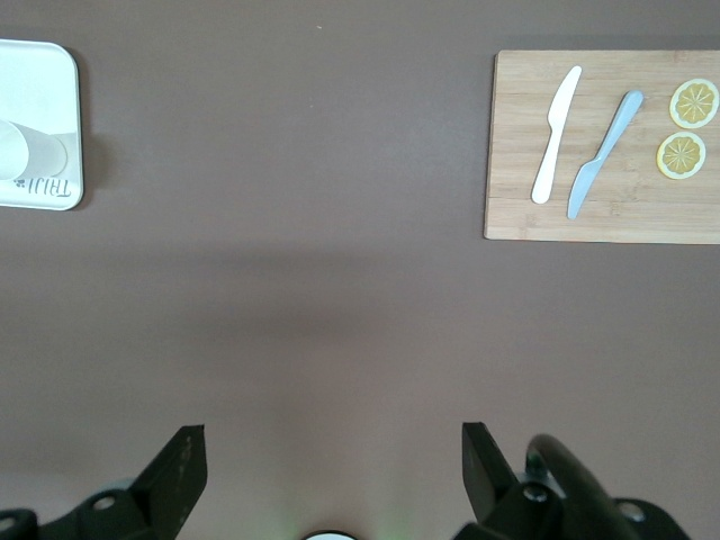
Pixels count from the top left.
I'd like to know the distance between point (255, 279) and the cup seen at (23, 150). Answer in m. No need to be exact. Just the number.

0.33

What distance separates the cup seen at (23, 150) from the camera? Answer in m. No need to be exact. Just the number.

0.53

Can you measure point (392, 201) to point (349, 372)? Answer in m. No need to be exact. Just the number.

0.26

